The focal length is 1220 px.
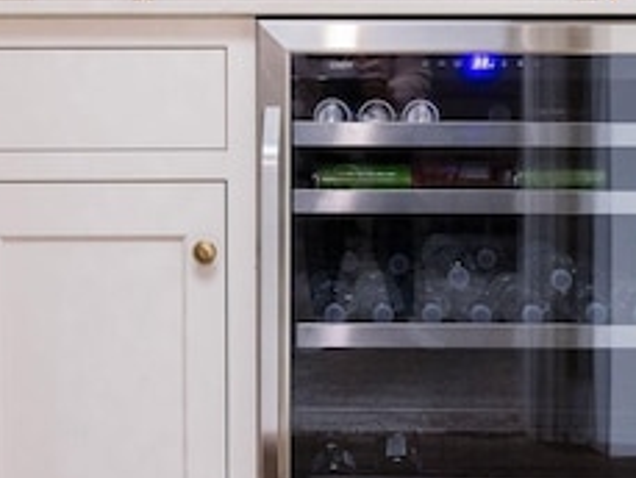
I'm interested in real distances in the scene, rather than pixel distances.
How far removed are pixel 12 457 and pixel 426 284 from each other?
626 millimetres

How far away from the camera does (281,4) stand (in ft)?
5.43

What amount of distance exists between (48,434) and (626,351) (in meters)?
0.82

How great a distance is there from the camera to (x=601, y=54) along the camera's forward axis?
1.67 meters

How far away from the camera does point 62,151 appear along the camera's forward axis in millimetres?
1682

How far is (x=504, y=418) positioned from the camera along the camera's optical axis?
176cm

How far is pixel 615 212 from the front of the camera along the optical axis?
1712mm

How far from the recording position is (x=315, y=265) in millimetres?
1733

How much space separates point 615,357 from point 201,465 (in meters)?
0.60

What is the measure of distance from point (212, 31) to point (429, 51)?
11.9 inches

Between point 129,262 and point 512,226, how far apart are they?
54 centimetres

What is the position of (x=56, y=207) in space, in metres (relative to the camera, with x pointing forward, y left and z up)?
(1.69, 0.36, 0.05)

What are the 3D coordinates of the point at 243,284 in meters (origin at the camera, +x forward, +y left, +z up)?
(1.70, 0.10, -0.06)

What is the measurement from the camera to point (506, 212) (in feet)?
5.66

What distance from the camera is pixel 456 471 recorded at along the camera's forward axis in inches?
69.8

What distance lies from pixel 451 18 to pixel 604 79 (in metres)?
0.23

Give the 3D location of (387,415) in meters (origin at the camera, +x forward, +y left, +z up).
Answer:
(1.76, -0.10, -0.25)

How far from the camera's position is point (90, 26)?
167 centimetres
